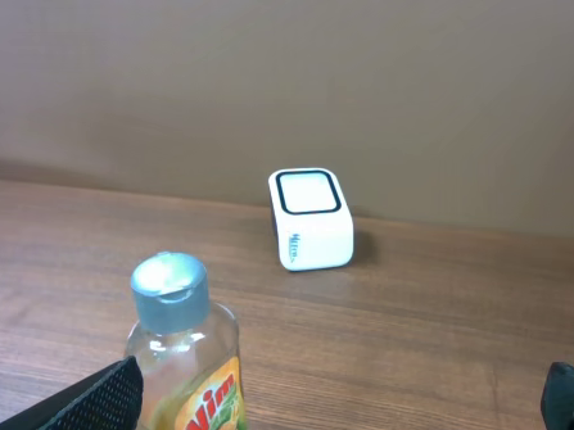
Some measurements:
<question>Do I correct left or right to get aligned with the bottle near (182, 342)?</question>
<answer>Left</answer>
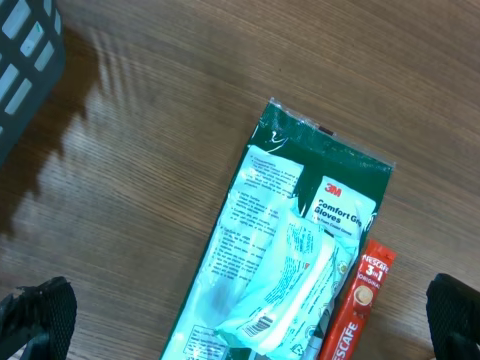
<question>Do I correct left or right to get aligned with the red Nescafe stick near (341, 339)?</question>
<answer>Right</answer>
